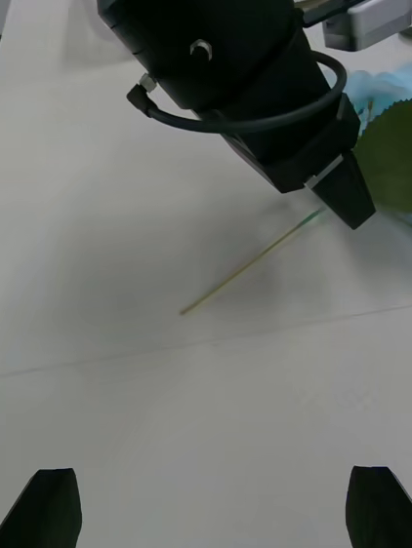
(1) Which of pixel (283, 347) and pixel (103, 114) is at the greater distance from the camera?
Solution: Pixel (103, 114)
(2) What's the depth to pixel (309, 62)?
Solution: 21.4 cm
(3) Measure pixel (77, 227) to pixel (283, 347), straight line.
Solution: 24.8 cm
(4) I want to know how far pixel (392, 260) is from the camera.
Solution: 32.8 cm
